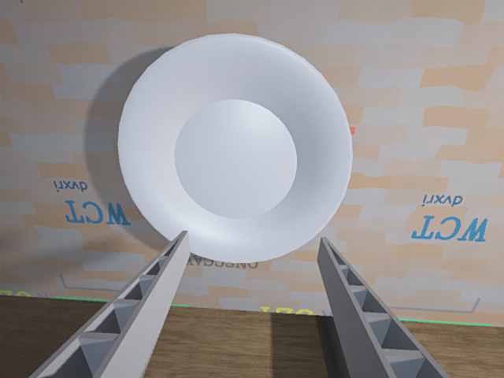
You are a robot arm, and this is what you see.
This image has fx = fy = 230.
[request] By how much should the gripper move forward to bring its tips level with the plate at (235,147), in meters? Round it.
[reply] 0.08 m
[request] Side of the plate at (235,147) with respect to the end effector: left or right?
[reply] Left
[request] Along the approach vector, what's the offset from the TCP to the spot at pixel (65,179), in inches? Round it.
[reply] 3 in
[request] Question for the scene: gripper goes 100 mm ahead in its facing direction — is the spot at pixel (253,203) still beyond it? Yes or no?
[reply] No
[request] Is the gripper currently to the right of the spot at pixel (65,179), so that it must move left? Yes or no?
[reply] Yes
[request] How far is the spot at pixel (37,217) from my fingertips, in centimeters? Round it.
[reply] 25 cm
